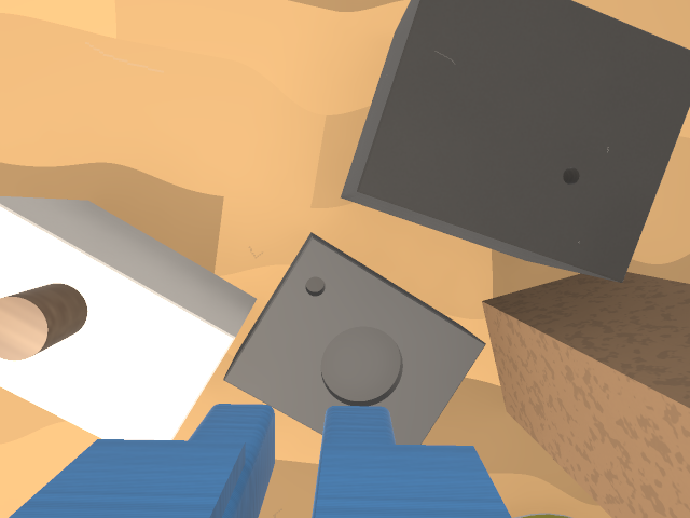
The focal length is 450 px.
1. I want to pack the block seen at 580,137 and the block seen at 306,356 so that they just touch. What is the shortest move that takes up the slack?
17 millimeters.
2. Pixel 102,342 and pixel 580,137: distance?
136 millimeters.
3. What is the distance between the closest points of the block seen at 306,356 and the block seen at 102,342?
4 millimeters.
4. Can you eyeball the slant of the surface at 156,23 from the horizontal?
0°.
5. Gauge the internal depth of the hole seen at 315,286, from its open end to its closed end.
7 millimeters.
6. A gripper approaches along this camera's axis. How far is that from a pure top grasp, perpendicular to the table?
8°.
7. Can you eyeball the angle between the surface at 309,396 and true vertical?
90°.
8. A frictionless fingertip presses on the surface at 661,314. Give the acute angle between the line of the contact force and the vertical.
90°.
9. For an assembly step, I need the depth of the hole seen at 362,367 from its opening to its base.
4 millimeters.
